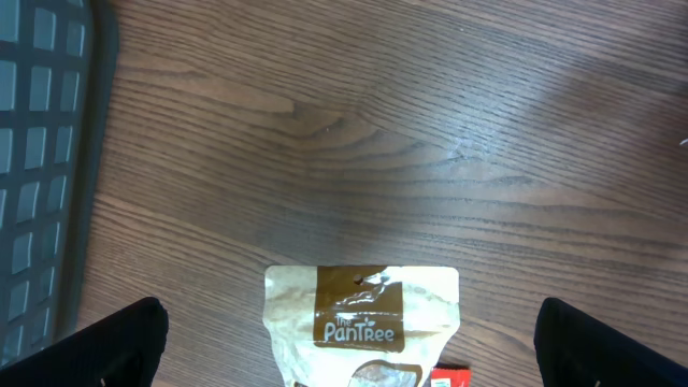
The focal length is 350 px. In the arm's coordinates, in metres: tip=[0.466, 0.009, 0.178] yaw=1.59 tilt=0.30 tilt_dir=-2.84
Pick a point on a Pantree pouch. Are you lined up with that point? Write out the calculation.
Pantree pouch: at (361, 320)
Where the gripper would land: (365, 199)
Gap right in the image ~ -0.001 m
Gap up in the image ~ -0.092 m
Image right, in the arm's axes = (cos(yaw), sin(yaw)) = (cos(1.59), sin(1.59)) = (-0.019, 1.000)
Image up, in the arm's axes = (-sin(yaw), cos(yaw)) = (-1.000, -0.019)
Move = gap right * image right + gap up * image up = -0.001 * (-0.019, 1.000) + (-0.092) * (-1.000, -0.019) = (0.092, 0.001) m
New position = tip + move = (0.466, 0.009) + (0.092, 0.001) = (0.558, 0.010) m
Length of the move = sqrt(0.092**2 + 0.001**2) = 0.092 m
Lined up (within 0.02 m)? 0.092 >= 0.02, so no
